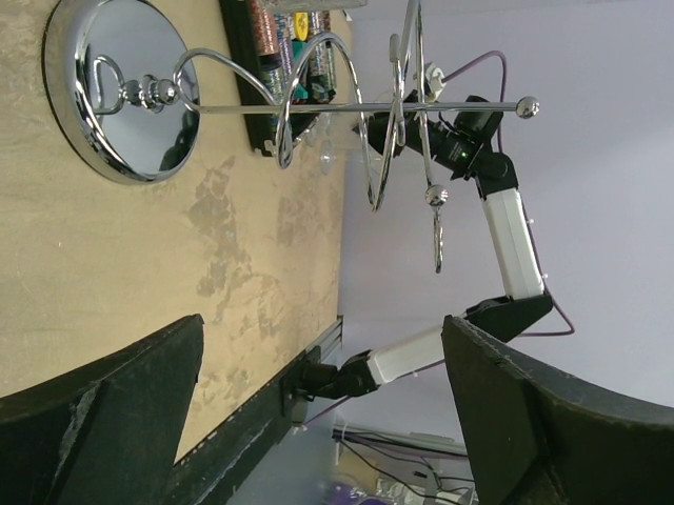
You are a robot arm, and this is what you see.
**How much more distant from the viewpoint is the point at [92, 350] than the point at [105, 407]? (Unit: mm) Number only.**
236

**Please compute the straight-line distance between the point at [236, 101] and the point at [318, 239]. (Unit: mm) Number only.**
391

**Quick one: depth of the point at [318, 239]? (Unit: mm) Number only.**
850

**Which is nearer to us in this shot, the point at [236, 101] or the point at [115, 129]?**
point at [115, 129]

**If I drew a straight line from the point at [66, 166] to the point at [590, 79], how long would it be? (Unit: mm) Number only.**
981

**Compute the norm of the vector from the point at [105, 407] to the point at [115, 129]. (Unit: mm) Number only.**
275

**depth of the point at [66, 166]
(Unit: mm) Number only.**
287

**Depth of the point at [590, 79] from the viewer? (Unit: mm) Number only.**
869

